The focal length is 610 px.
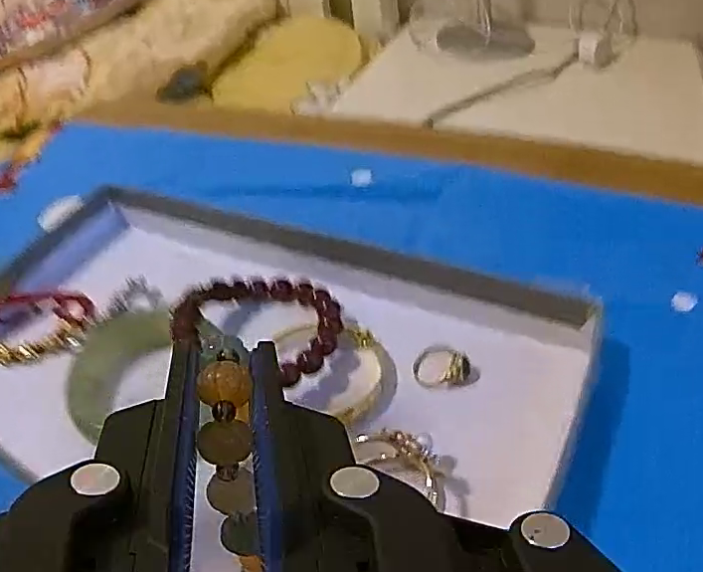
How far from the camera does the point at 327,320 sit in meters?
0.273

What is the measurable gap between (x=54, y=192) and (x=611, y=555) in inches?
16.19

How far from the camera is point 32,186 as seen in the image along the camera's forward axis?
411 millimetres

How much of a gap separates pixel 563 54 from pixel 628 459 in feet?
2.465

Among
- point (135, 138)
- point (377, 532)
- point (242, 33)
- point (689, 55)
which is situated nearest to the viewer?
point (377, 532)

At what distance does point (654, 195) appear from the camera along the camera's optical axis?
33.6cm

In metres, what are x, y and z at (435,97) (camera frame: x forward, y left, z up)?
(0.761, -0.113, 0.237)

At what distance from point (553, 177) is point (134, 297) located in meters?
0.253

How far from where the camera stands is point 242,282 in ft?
0.973

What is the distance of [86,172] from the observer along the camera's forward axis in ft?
1.380

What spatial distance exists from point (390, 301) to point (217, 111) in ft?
0.878

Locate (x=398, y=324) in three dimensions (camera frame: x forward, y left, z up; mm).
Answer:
(287, -22, -18)

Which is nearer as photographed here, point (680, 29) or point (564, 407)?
point (564, 407)

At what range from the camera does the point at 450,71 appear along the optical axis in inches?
32.17

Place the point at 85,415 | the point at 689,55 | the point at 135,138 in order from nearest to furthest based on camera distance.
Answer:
the point at 85,415, the point at 135,138, the point at 689,55

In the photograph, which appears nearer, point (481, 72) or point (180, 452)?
point (180, 452)

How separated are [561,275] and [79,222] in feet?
0.900

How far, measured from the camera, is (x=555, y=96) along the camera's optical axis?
0.735 meters

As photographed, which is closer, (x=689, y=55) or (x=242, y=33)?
(x=689, y=55)

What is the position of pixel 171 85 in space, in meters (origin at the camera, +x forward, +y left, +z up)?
(0.842, 0.261, 0.296)

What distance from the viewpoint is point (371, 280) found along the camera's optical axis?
29.7cm

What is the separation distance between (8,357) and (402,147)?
27.3 centimetres

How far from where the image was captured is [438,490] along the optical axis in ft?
0.702
